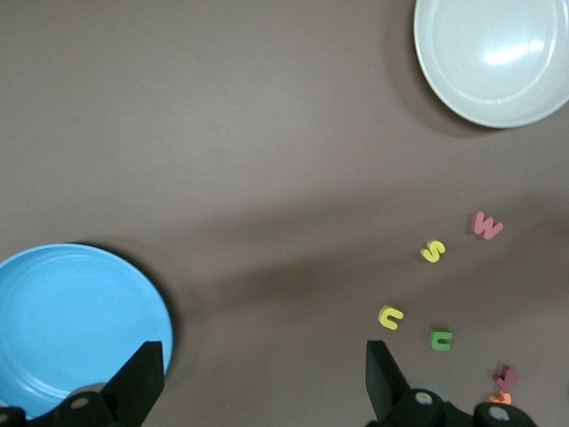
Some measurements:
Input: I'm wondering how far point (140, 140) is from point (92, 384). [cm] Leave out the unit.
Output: 26.8
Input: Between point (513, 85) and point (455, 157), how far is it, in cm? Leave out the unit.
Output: 9.2
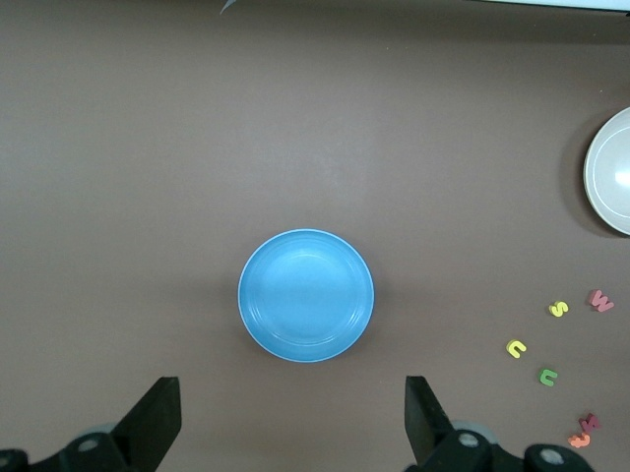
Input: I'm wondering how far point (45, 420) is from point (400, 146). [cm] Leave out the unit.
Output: 68.5
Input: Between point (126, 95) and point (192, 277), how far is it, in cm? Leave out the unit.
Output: 28.3
